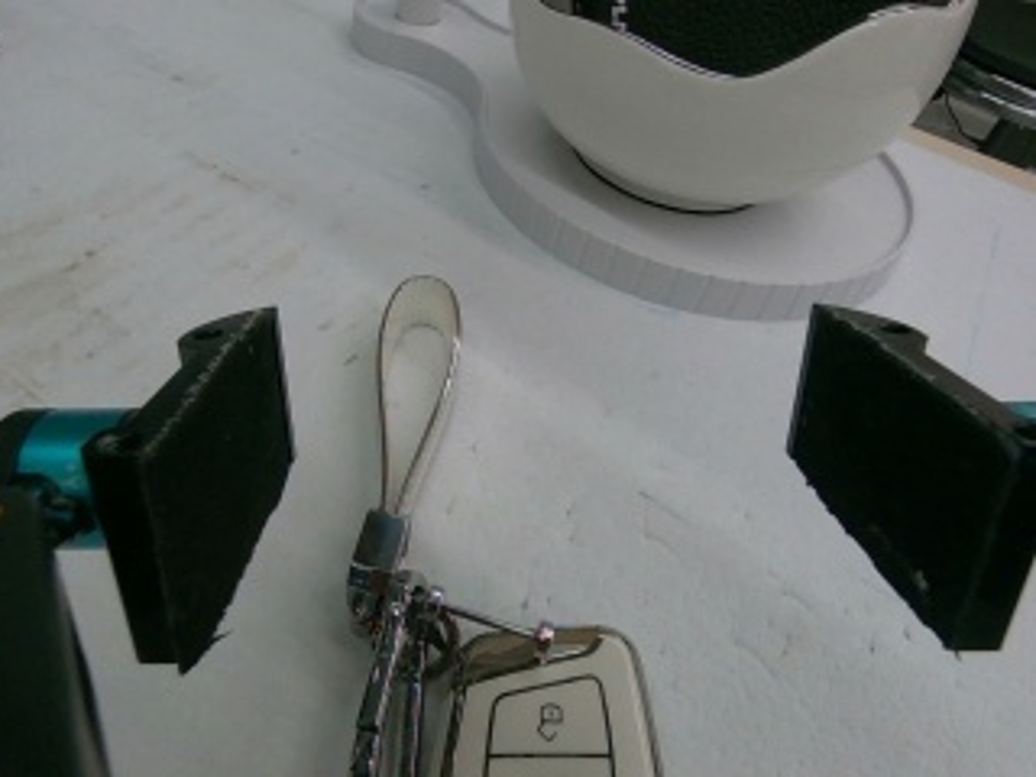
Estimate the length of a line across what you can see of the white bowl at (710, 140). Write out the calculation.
Physical size ~ 10.8 cm
Edges: (542, 105), (924, 105)
Size in the image = 924 - 542 = 382 px
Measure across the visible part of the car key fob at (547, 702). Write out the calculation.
Physical size ~ 3.2 cm
Edges: (454, 702), (645, 702)
Size in the image = 645 - 454 = 191 px
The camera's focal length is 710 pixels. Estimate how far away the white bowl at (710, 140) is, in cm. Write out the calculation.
Distance = focal length * physical size / size in the image = 710 * 10.8 / 382 = 20.1 cm
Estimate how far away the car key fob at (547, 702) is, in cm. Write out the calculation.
Distance = focal length * physical size / size in the image = 710 * 3.2 / 191 = 11.9 cm
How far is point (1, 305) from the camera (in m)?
0.183
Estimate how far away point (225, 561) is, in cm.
8.8
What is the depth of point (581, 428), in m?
0.182
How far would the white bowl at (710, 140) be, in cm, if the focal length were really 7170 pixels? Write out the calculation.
Distance = focal length * physical size / size in the image = 7170 * 10.8 / 382 = 202.7 cm
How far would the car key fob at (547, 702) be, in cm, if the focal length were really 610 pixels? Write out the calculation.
Distance = focal length * physical size / size in the image = 610 * 3.2 / 191 = 10.2 cm
